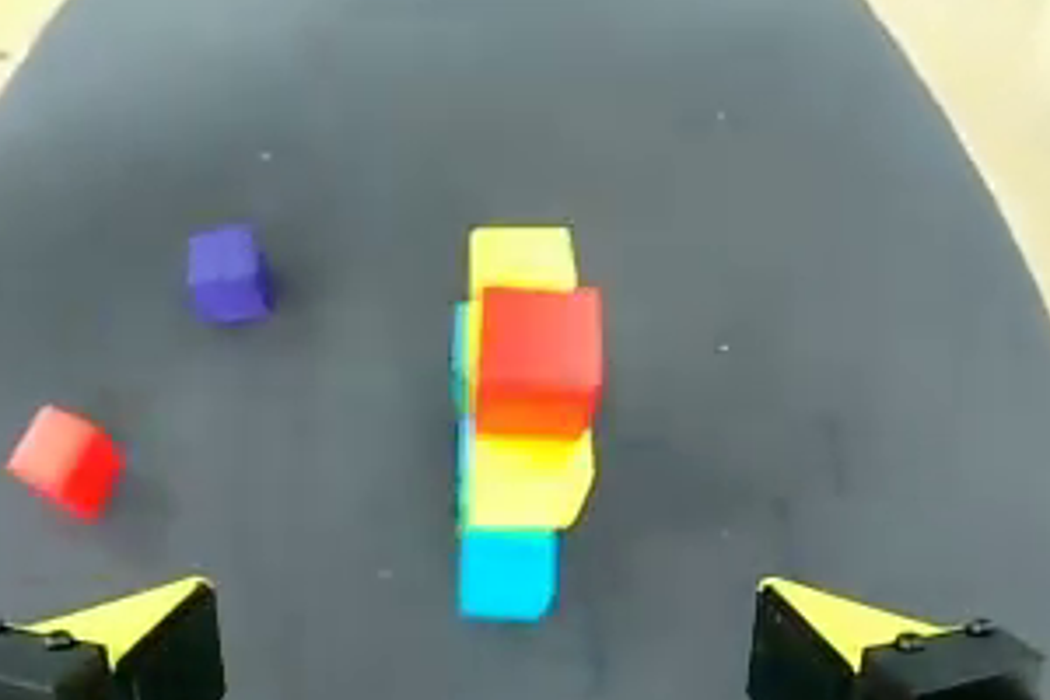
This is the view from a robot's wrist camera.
What distance is the red cube at 540,365 from the camera at? Measure in metres. No need to be exact. -> 0.18 m.
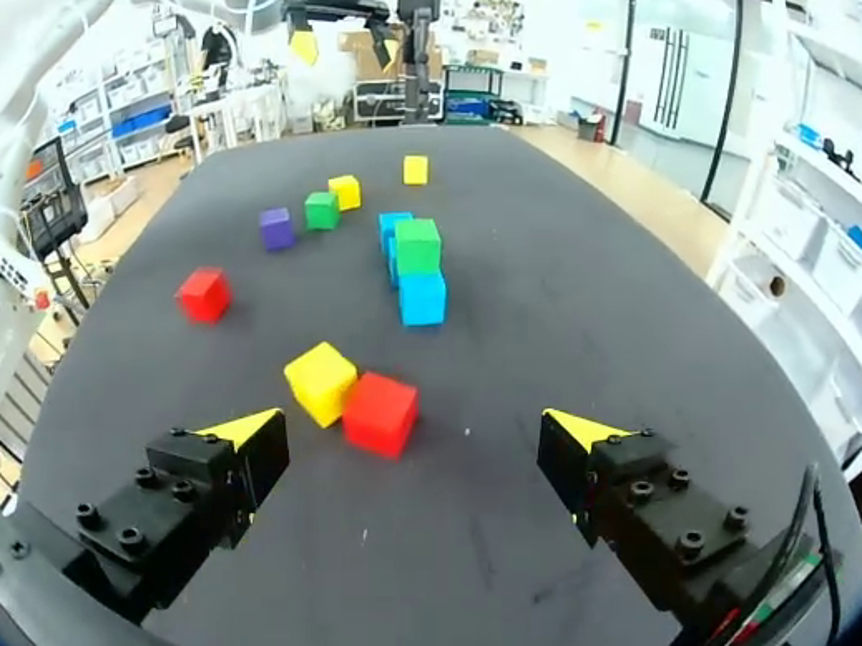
What distance is the yellow cube at 321,377 from the camera at? Measure in metres. No need to be exact. -> 0.18 m.
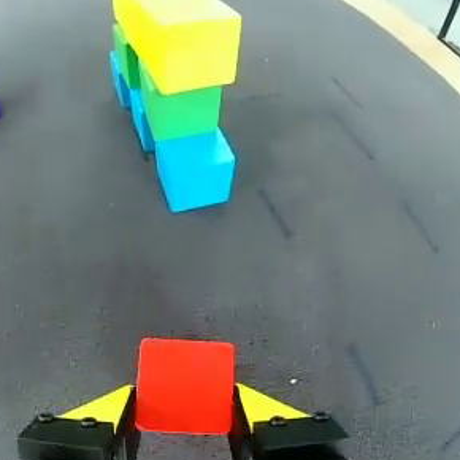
What distance is the yellow cube at 183,32 from the camera at? Measure in metres. No need to be exact. -> 0.09 m.
